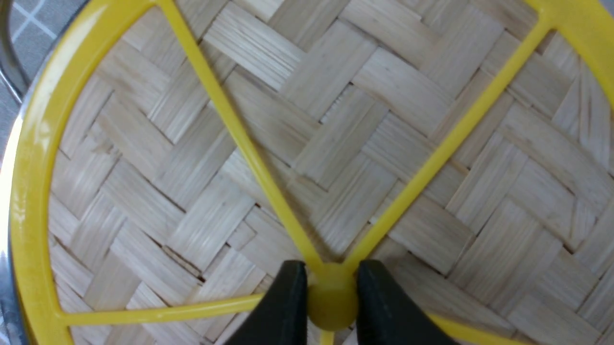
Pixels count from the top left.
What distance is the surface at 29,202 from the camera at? approximately 13.1 centimetres
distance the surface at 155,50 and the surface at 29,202 approximately 6.0 centimetres
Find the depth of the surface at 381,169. approximately 12.5 centimetres
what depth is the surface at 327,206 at approximately 11.9 centimetres
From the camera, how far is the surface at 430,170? approximately 12.9 centimetres
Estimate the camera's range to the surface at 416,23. approximately 12.9 centimetres
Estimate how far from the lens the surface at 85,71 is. approximately 12.9 centimetres
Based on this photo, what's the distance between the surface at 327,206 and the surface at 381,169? approximately 2.0 centimetres
